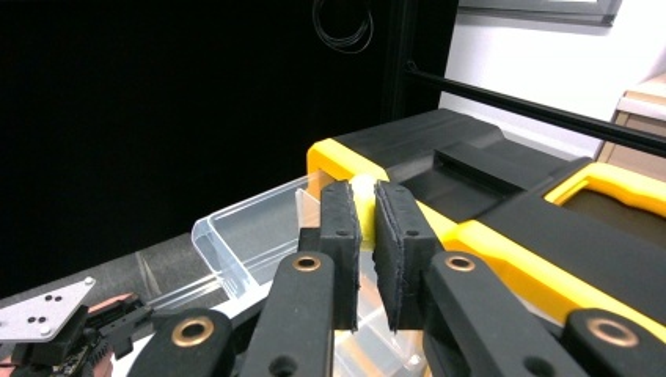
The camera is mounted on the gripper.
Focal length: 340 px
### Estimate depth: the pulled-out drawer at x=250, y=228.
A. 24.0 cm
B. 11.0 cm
A. 24.0 cm

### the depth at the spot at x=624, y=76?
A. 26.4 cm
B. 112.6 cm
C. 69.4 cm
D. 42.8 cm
B. 112.6 cm

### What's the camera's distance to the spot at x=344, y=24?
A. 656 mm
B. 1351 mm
B. 1351 mm

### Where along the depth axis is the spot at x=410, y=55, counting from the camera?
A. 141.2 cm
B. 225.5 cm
A. 141.2 cm

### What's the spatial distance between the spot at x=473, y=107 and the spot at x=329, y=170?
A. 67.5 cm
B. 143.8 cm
B. 143.8 cm

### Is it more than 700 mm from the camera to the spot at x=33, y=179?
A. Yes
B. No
A. Yes

